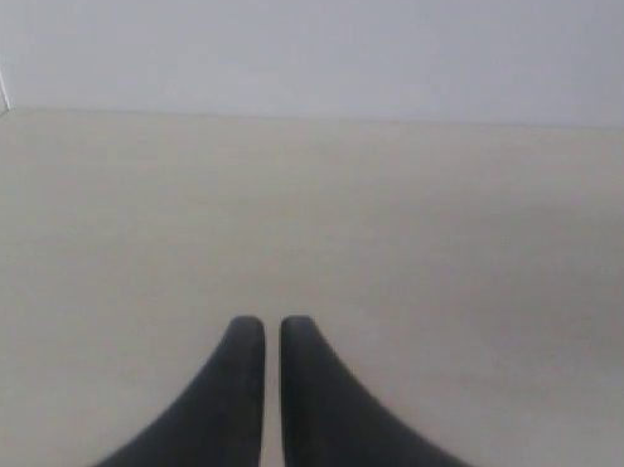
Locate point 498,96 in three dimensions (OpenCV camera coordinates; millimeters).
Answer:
(188, -139, 640)

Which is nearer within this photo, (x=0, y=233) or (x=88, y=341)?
(x=88, y=341)

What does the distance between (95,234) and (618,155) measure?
1.572ft

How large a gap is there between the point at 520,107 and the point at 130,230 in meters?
0.409

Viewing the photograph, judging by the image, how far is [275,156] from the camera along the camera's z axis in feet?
1.985

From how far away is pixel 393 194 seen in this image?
0.545 metres

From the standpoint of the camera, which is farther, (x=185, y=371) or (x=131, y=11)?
(x=131, y=11)

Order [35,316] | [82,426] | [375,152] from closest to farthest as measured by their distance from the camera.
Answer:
[82,426]
[35,316]
[375,152]

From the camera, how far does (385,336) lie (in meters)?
0.395

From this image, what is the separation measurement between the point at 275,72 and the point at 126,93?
6.68 inches

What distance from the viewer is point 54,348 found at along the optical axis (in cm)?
38.2

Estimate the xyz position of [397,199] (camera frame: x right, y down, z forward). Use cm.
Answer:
(7.3, -2.9, 53.6)

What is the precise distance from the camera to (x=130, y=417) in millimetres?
338

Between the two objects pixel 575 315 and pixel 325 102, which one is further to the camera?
pixel 325 102

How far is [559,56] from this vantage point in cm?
61.3

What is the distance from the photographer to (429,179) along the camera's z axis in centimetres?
56.6

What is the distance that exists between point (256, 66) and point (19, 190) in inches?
10.42

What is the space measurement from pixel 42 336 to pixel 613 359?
1.143 ft

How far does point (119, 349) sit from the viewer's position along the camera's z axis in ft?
1.254

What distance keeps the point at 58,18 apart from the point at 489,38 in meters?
0.436

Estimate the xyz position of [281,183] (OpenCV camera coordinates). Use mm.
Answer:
(-28, -46, 562)

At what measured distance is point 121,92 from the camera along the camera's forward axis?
26.52 inches

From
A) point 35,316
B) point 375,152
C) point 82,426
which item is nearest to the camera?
point 82,426
